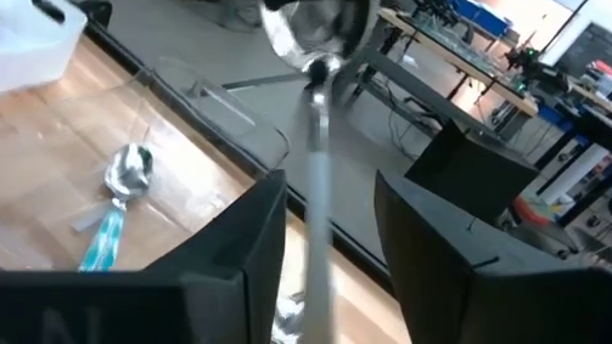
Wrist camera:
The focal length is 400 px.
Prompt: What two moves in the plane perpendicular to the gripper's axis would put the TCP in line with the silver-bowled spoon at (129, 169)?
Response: left 17.6 cm, then down 12.0 cm

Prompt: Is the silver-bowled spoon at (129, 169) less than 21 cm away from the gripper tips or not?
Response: no

